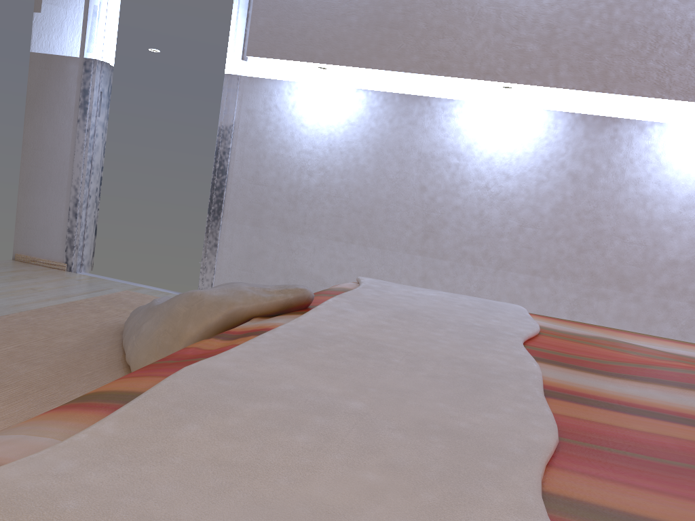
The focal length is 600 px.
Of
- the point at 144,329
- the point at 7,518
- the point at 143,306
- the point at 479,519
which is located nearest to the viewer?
the point at 7,518

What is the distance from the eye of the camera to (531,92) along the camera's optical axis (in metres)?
2.95

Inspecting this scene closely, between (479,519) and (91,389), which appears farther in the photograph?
(91,389)

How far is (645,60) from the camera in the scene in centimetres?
266

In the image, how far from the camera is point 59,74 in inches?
145

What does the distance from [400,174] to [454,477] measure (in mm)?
2692

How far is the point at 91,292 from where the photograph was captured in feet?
10.9

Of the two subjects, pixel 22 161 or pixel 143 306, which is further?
pixel 22 161

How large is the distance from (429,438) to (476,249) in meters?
2.52

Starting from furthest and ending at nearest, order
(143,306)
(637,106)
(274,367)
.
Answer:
(637,106)
(143,306)
(274,367)

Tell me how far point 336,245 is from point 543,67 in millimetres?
1371

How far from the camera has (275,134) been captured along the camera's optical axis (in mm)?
3361

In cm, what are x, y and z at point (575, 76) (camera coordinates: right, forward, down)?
(104, 274, -84)

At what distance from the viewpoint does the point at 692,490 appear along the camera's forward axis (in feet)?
2.26

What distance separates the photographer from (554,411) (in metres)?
0.91

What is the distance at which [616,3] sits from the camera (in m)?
2.68

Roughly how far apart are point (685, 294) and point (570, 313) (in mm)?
530

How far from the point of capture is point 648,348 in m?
1.50

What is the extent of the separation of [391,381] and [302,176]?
256 centimetres

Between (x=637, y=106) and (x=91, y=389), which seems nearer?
(x=91, y=389)

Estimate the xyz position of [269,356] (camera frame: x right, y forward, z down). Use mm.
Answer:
(-119, 911, 145)

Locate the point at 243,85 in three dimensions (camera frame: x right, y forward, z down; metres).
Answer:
(-0.58, 3.39, -0.98)

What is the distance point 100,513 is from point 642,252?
2.97 meters
